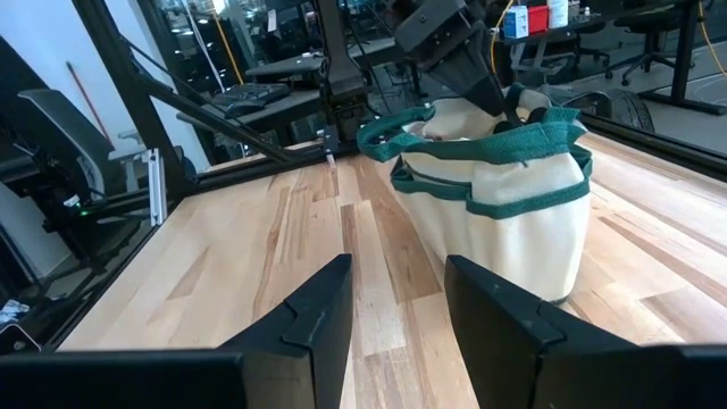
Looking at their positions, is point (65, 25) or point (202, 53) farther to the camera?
point (202, 53)

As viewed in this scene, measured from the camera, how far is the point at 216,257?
1.585 feet

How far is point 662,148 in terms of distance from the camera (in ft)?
1.487

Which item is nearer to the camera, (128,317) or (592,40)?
(128,317)

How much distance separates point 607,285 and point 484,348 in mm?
275

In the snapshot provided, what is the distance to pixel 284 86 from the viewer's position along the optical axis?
1206mm

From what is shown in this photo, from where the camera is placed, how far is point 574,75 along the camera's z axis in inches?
135.31

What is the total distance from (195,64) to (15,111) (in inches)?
66.05

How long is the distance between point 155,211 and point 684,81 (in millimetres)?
3512

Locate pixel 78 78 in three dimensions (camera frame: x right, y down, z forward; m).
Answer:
(-1.738, -0.762, 2.181)

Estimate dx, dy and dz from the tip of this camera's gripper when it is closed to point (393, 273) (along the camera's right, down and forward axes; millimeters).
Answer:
(15, 49, 262)

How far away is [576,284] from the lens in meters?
0.303

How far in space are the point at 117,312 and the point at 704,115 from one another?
3227mm

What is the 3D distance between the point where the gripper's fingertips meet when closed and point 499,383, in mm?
43

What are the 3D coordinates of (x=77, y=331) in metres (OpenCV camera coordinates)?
(-0.321, 0.139, 0.402)

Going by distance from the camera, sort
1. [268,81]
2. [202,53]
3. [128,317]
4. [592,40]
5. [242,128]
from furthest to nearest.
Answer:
[592,40], [202,53], [268,81], [242,128], [128,317]

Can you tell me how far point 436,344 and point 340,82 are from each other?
1.663 ft

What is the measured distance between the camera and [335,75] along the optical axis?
64.8 centimetres

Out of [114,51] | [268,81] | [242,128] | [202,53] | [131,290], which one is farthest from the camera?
[202,53]

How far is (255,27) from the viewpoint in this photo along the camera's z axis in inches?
114.67

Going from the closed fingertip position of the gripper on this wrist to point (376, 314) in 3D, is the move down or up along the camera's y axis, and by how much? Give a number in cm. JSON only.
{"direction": "down", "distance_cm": 7.8}

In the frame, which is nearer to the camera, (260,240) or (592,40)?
(260,240)

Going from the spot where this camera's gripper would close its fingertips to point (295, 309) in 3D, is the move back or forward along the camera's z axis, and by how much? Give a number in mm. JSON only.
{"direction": "back", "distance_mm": 38}

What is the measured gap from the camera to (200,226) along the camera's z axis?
23.05 inches

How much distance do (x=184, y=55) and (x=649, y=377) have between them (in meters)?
3.267

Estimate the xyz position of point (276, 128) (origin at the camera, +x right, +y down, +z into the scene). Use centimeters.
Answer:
(-27.5, -23.1, 110.5)

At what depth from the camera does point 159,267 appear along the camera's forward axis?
49.3cm
